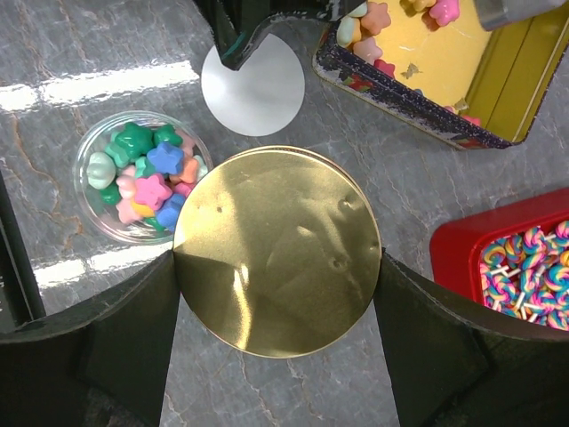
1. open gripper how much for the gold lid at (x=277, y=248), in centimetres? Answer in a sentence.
Edge to edge, the gold lid at (x=277, y=248) spans 8.0 centimetres.
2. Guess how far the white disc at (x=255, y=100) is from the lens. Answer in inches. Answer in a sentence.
The white disc at (x=255, y=100) has a depth from the camera of 10.8 inches.
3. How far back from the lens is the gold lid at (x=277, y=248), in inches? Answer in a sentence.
The camera sees the gold lid at (x=277, y=248) at a depth of 5.2 inches.
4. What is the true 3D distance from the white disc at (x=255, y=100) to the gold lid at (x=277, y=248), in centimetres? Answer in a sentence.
distance from the white disc at (x=255, y=100) to the gold lid at (x=277, y=248) is roughly 17.7 centimetres
